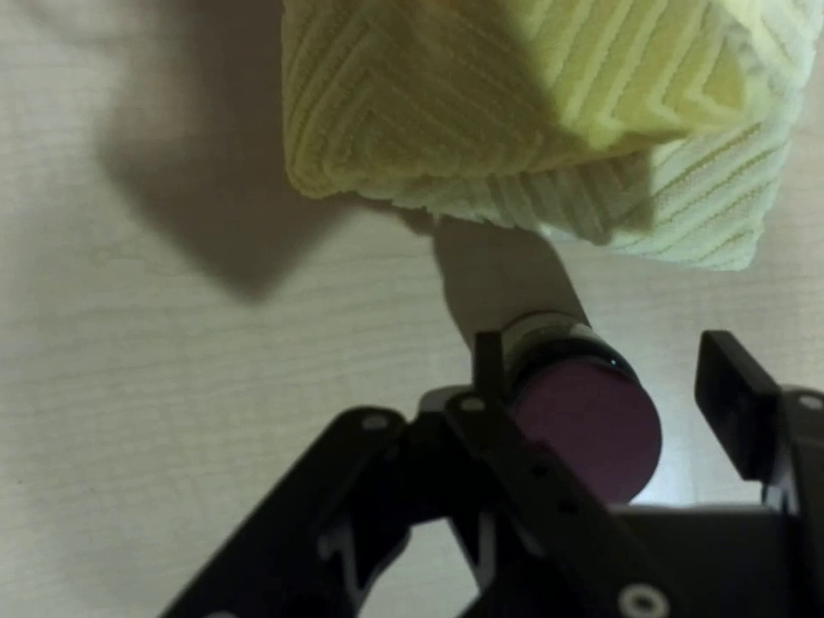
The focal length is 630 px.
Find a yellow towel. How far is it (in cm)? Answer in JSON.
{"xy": [580, 118], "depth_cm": 19.1}
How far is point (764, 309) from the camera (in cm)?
25.6
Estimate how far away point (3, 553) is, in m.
0.258
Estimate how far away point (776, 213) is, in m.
0.250
